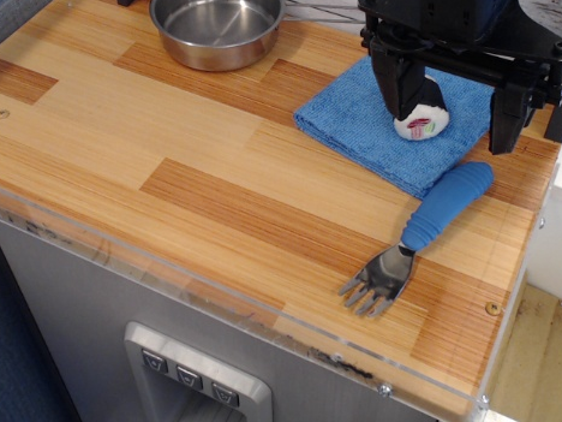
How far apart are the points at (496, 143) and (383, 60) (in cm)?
6.7
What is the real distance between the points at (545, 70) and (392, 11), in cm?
7.4
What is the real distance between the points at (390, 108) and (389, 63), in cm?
3.3
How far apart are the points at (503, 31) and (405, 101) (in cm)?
7.2
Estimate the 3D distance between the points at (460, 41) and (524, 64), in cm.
3.0
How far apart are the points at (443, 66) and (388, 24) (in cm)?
3.3
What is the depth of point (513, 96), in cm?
32.0
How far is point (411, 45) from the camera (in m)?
0.350
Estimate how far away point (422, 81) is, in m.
0.387
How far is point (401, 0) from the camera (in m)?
0.346
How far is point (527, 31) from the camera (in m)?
0.318
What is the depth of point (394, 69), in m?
0.353
